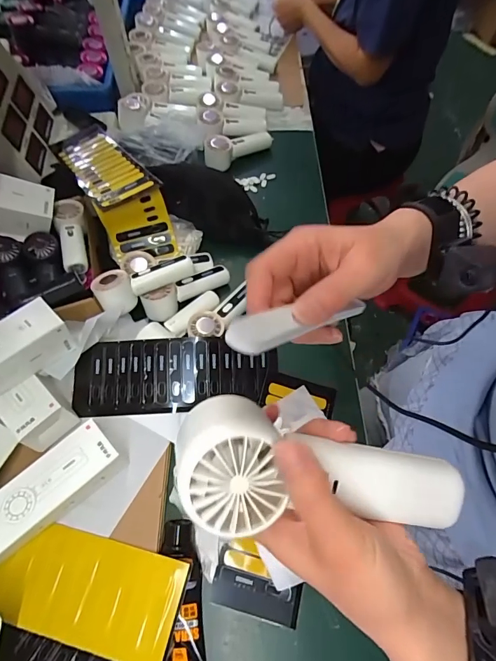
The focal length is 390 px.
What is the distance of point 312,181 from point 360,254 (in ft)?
2.285

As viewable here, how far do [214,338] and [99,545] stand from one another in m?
0.311

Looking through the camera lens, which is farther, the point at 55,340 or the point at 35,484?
the point at 55,340

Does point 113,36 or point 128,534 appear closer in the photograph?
point 128,534

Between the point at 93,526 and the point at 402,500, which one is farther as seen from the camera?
the point at 93,526

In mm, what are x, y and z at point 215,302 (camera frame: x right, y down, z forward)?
(-54, -47, 664)

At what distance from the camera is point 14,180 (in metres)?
0.634

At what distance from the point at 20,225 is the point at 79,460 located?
1.345 feet

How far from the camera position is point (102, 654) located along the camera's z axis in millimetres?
436

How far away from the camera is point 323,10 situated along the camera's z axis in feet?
3.448

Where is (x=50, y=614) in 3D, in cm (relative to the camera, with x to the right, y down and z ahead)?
(-22.9, 32.9, 45.7)

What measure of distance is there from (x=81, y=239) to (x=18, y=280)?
119 mm

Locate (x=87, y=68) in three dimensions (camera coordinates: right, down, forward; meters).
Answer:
(-0.357, -0.583, 0.877)

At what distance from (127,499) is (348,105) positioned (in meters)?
1.033

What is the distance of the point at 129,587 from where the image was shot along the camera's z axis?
1.539 feet

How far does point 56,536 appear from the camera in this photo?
1.625 feet

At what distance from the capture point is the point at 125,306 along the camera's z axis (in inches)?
24.36

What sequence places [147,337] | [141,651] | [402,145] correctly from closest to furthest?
1. [141,651]
2. [147,337]
3. [402,145]

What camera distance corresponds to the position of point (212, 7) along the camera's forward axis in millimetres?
1090

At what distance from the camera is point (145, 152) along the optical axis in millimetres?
806

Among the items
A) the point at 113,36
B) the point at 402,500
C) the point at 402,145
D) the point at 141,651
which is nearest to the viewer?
the point at 402,500

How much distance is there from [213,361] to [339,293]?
0.402 meters

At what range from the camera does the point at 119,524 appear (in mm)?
505
